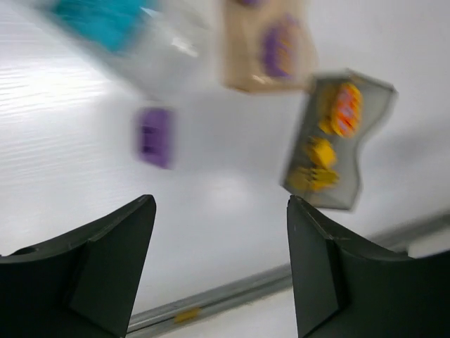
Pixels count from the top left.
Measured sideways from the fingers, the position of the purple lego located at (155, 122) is 7.2 centimetres left.
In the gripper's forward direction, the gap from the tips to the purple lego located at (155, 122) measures 15.4 centimetres.
